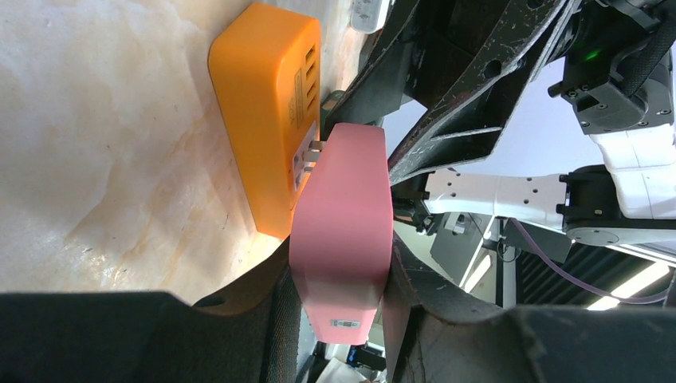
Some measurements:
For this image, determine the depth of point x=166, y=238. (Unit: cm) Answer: 15.0 cm, roughly.
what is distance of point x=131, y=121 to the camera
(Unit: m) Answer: 0.112 m from the camera.
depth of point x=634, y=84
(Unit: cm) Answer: It's about 23.3 cm away.
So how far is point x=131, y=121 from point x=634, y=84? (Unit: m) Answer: 0.299 m
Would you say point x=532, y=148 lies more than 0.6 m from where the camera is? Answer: Yes.
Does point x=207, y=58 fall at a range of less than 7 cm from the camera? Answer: No.
